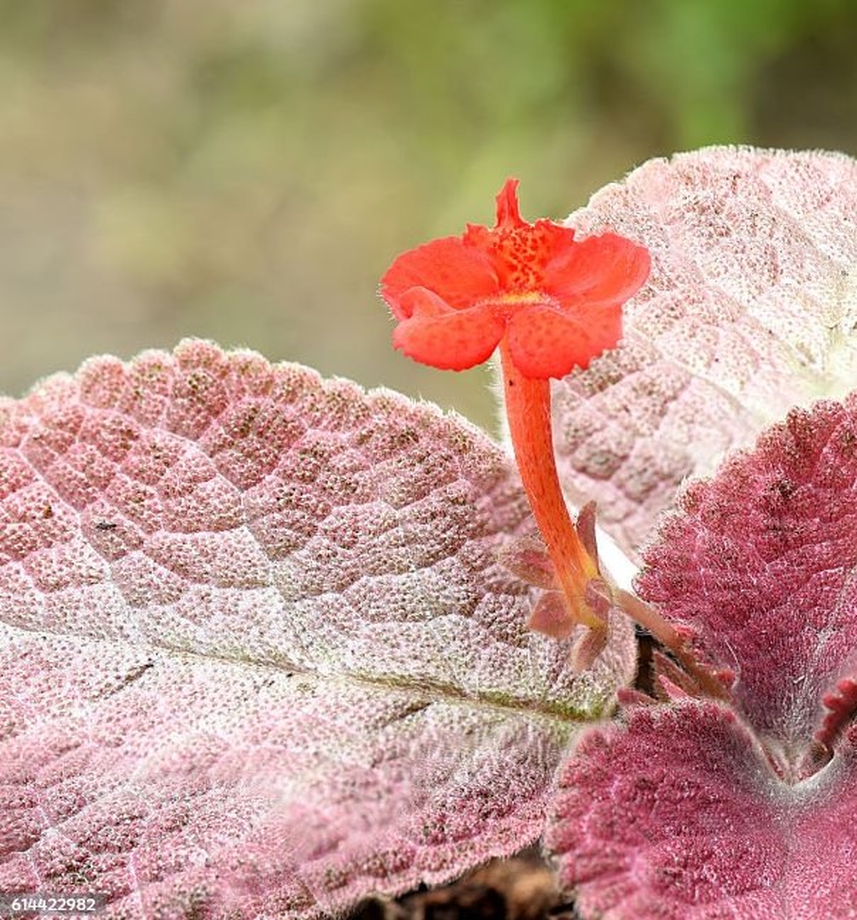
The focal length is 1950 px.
[INFO] the red flower tube seen at [529, 336] estimated length: 3.5 centimetres
[INFO] the red flower tube seen at [529, 336] aperture needed: 1.7 centimetres
[INFO] depth at the flower petal seen at [440, 274]: 15.3 centimetres
